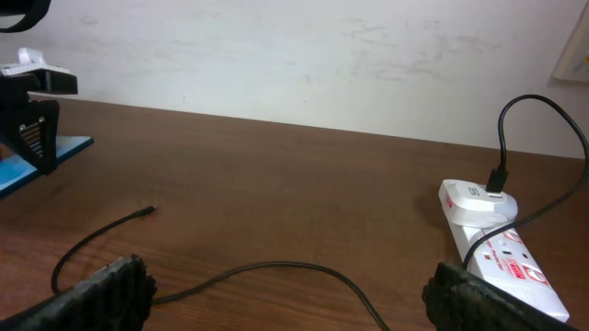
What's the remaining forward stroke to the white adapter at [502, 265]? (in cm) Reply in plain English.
The fingertips would come level with the white adapter at [502, 265] after a forward move of 15.0 centimetres.
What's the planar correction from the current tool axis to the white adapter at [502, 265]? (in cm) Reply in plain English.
The in-plane displacement from the gripper axis to the white adapter at [502, 265] amounts to 20.2 centimetres right and 13.6 centimetres down.
